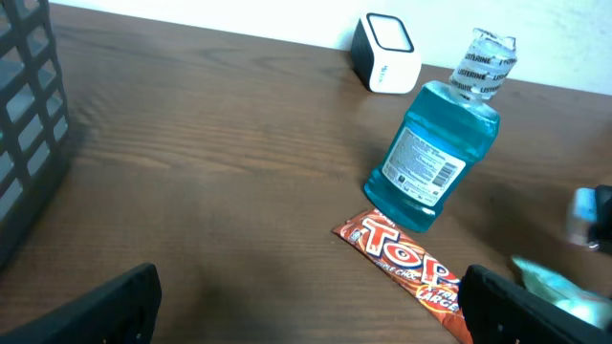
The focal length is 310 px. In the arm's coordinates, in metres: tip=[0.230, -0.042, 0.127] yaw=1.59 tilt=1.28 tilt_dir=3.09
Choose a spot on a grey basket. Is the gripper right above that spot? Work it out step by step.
Grey basket: at (32, 96)
Going straight down, the gripper lands: below the picture
Error right in the picture ≈ -0.166 m
Error up in the picture ≈ 0.126 m
Picture right, in the arm's axes = (cos(yaw), sin(yaw)) = (cos(1.59), sin(1.59)) = (-0.019, 1.000)
Picture up, in the arm's axes = (-sin(yaw), cos(yaw)) = (-1.000, -0.019)
Move = error right × picture right + error up × picture up = -0.166 × (-0.019, 1.000) + 0.126 × (-1.000, -0.019) = (-0.123, -0.168) m
Target = tip + move = (0.230, -0.042) + (-0.123, -0.168) = (0.107, -0.210) m
Distance to move = √((-0.123)² + (-0.168)²) = 0.208 m
Lined up (within 0.02 m)? 0.208 ≥ 0.02, so no
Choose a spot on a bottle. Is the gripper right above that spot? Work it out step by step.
Bottle: at (447, 133)
Going straight down, the gripper lands: below the picture
Error right in the picture ≈ 0.119 m
Error up in the picture ≈ 0.151 m
Picture right, in the arm's axes = (cos(yaw), sin(yaw)) = (cos(1.59), sin(1.59)) = (-0.019, 1.000)
Picture up, in the arm's axes = (-sin(yaw), cos(yaw)) = (-1.000, -0.019)
Move = error right × picture right + error up × picture up = 0.119 × (-0.019, 1.000) + 0.151 × (-1.000, -0.019) = (-0.153, 0.116) m
Target = tip + move = (0.230, -0.042) + (-0.153, 0.116) = (0.077, 0.074) m
Distance to move = √((-0.153)² + 0.116²) = 0.192 m
Lined up (within 0.02 m)? 0.192 ≥ 0.02, so no
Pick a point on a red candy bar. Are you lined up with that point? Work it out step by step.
Red candy bar: at (368, 232)
Going straight down, the gripper lands: below the picture
Error right in the picture ≈ 0.083 m
Error up in the picture ≈ 0.116 m
Picture right, in the arm's axes = (cos(yaw), sin(yaw)) = (cos(1.59), sin(1.59)) = (-0.019, 1.000)
Picture up, in the arm's axes = (-sin(yaw), cos(yaw)) = (-1.000, -0.019)
Move = error right × picture right + error up × picture up = 0.083 × (-0.019, 1.000) + 0.116 × (-1.000, -0.019) = (-0.118, 0.081) m
Target = tip + move = (0.230, -0.042) + (-0.118, 0.081) = (0.112, 0.039) m
Distance to move = √((-0.118)² + 0.081²) = 0.143 m
Lined up (within 0.02 m)? 0.143 ≥ 0.02, so no
